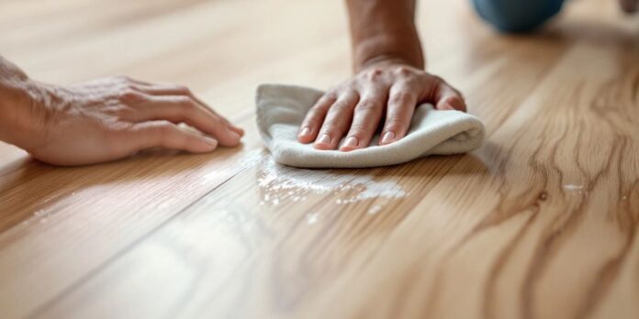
* **the folded cloth at <407, 148> actual length:** 20.0 centimetres.
